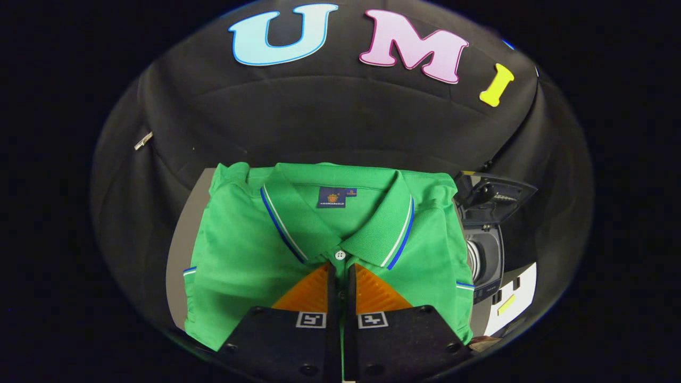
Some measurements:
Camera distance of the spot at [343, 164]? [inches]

31.4

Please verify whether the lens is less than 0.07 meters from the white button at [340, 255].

no

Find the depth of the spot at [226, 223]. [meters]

0.147

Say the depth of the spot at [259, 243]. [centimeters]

14.3

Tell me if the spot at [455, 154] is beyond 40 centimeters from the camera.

yes

